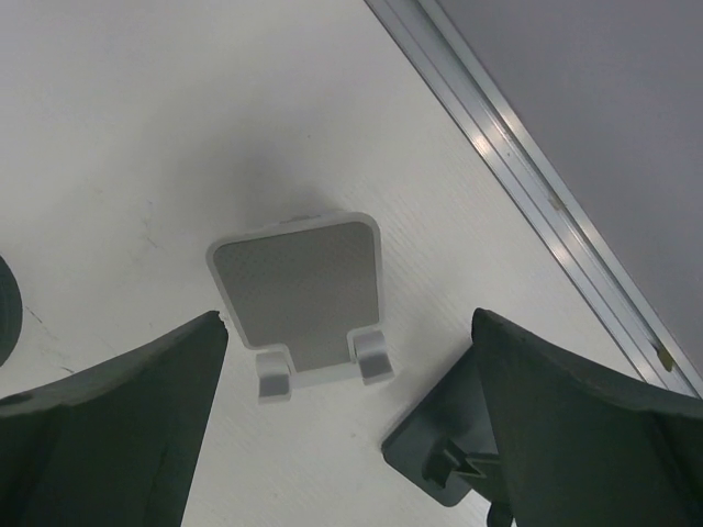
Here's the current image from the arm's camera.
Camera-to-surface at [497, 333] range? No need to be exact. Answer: Around 13 cm
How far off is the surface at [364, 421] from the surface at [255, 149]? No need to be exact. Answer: Around 19 cm
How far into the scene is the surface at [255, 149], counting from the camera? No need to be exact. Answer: Around 26 cm
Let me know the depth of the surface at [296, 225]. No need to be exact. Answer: Around 16 cm
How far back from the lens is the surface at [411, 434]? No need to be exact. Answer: Around 29 cm
